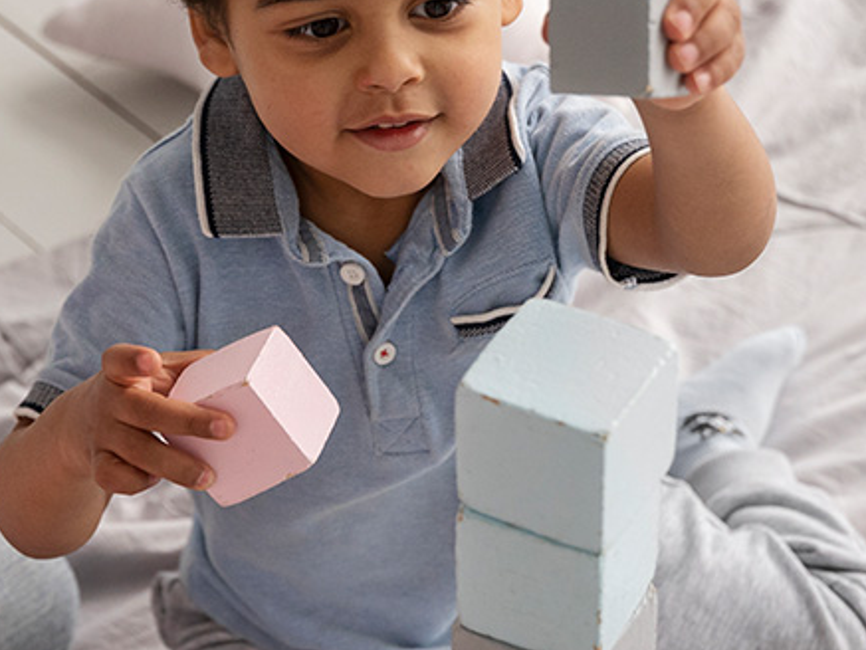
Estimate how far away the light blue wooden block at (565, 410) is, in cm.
73.9
